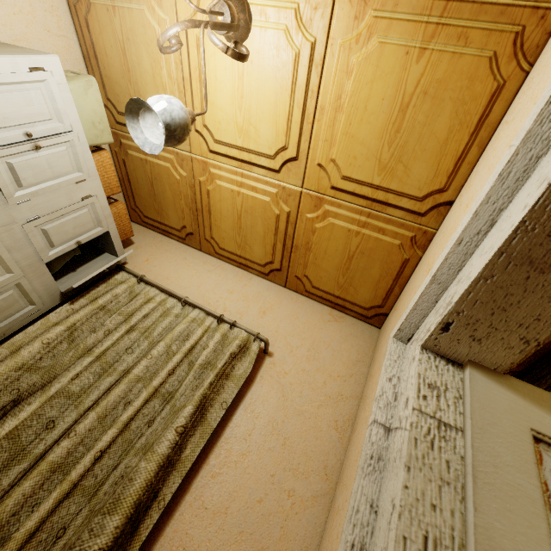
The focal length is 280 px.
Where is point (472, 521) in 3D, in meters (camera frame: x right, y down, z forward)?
(0.39, 0.49, 0.54)

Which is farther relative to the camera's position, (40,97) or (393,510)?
(40,97)

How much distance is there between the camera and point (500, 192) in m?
0.66

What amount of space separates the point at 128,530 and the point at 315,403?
0.96m

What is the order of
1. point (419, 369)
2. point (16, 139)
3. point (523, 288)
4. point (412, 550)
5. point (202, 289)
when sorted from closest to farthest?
point (412, 550), point (523, 288), point (419, 369), point (16, 139), point (202, 289)

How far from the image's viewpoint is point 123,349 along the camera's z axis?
1553 millimetres

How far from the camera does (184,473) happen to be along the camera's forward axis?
3.89 feet

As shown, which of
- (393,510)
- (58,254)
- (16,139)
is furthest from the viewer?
(58,254)

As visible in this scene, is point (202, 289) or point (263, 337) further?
point (202, 289)

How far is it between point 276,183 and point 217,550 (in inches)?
70.0

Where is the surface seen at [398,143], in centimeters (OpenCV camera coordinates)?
(57, -62, 129)

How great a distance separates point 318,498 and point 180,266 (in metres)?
1.78

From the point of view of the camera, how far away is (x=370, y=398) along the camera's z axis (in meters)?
1.34

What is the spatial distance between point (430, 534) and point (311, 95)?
1606mm

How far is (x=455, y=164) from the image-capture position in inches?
48.5

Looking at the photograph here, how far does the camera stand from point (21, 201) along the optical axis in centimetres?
143

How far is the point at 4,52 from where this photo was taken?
4.04 ft

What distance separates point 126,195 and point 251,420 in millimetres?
2180

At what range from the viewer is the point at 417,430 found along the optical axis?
0.69 m

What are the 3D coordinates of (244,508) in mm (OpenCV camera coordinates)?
(-131, 1001, 1185)

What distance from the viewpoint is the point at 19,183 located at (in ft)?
4.55

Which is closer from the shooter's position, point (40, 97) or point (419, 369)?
point (419, 369)

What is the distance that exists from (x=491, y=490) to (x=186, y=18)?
2148 millimetres
